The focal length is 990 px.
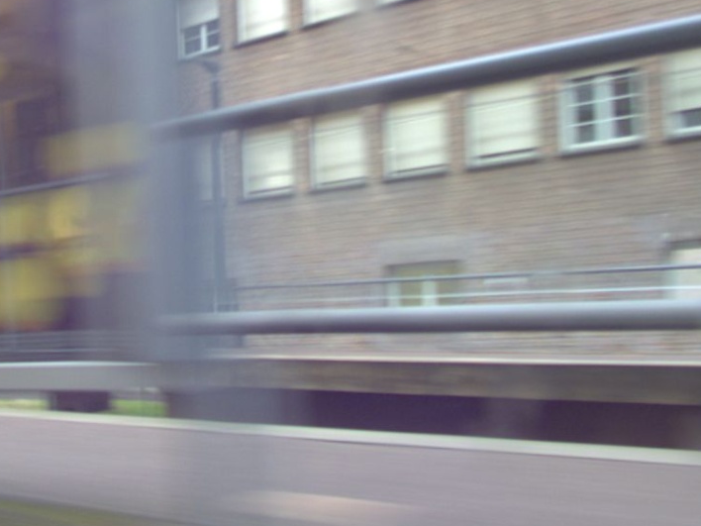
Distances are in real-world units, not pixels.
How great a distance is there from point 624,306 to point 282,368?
0.66 meters

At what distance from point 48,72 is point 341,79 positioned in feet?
2.46

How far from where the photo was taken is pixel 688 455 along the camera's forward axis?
11.5 feet

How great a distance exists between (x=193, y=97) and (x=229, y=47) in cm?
14

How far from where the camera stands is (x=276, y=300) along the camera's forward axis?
205 centimetres

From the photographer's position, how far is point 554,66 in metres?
1.82

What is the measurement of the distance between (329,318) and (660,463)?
1737mm

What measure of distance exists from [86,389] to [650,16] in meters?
13.1

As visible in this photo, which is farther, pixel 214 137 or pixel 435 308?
pixel 214 137

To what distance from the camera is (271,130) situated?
82.4 inches

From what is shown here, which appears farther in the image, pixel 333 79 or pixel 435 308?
pixel 333 79

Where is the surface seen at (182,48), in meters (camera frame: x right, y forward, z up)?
(-0.38, 2.22, 0.47)

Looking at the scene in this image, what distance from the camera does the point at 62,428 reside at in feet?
42.7

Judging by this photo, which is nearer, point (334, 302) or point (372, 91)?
point (372, 91)

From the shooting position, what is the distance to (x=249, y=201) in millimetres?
2012

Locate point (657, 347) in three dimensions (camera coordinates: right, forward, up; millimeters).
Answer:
(453, 1639, -128)

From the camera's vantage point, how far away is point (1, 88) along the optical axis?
2.31 metres

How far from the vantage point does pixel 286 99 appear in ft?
6.26

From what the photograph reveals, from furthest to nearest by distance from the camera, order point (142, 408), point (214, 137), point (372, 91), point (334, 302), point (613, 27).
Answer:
point (142, 408) > point (214, 137) > point (334, 302) > point (372, 91) > point (613, 27)

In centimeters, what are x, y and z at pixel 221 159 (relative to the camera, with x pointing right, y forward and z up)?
(-29, 224, 23)

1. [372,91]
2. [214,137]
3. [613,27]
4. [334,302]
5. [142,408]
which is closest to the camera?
[613,27]

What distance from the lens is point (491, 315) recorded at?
1751 millimetres

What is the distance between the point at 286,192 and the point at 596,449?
198cm
